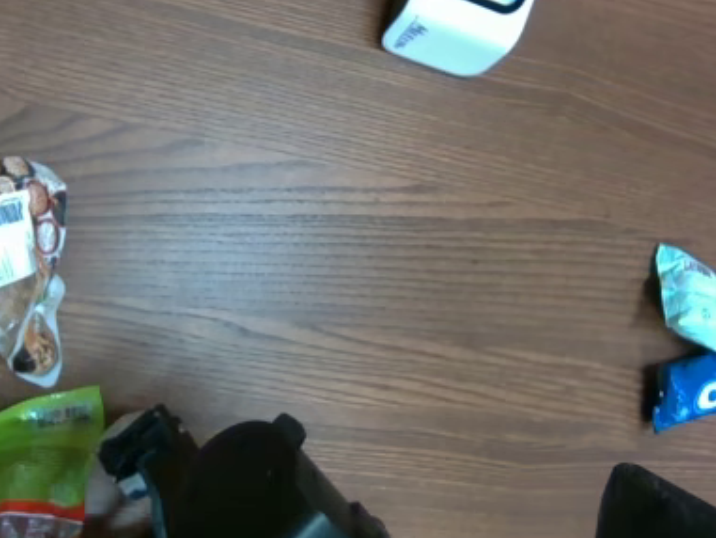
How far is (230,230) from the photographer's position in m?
0.43

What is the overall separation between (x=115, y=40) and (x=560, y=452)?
0.47m

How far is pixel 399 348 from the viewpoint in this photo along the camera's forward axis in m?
0.48

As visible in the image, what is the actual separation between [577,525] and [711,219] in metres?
0.30

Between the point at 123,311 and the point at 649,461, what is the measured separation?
468 mm

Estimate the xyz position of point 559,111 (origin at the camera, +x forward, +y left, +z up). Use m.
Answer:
(0.549, -0.167, 0.133)

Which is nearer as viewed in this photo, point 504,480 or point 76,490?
point 76,490

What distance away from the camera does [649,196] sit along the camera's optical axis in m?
0.58

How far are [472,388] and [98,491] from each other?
293mm

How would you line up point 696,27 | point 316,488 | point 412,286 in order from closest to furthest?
point 316,488, point 412,286, point 696,27

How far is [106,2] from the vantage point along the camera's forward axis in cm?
40.4

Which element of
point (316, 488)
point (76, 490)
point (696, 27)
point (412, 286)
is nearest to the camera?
point (316, 488)

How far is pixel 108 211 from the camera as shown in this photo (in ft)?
1.30

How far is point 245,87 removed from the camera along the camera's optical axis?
440 millimetres

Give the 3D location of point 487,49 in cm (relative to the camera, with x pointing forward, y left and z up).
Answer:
(46.4, -9.2, 15.9)

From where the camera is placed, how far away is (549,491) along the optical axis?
52.8 centimetres

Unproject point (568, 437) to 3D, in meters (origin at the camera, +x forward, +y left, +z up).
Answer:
(0.538, -0.173, -0.141)

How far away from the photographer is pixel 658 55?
23.44 inches

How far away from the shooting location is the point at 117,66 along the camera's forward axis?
0.41 metres

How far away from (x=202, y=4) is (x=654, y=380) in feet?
1.61

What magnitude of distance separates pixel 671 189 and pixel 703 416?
7.90 inches

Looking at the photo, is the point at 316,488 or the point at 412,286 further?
the point at 412,286

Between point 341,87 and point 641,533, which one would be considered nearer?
point 641,533
